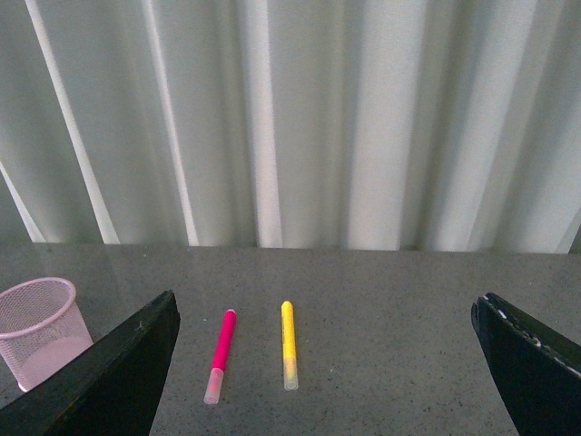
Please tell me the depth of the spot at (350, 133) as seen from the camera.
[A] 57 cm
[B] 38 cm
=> [A] 57 cm
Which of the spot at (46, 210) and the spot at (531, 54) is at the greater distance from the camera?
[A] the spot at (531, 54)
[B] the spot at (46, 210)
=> [B] the spot at (46, 210)
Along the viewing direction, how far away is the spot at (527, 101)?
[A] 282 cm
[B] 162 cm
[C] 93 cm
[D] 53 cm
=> [D] 53 cm
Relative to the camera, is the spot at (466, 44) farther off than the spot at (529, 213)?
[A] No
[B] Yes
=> [A] No
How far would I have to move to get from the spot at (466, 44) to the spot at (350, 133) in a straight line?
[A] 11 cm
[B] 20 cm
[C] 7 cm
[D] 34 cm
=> [B] 20 cm
